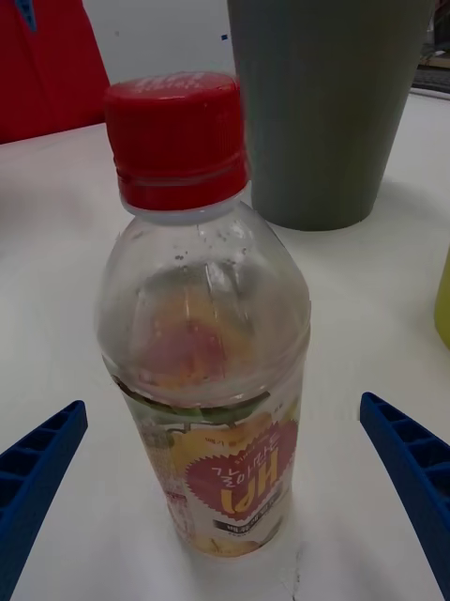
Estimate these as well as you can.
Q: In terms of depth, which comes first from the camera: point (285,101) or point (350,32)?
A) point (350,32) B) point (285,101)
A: A
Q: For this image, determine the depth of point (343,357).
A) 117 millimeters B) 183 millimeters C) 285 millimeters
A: C
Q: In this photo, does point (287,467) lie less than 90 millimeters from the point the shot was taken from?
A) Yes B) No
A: B
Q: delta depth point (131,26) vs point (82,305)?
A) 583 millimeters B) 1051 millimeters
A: B
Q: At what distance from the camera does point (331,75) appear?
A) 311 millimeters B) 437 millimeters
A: A
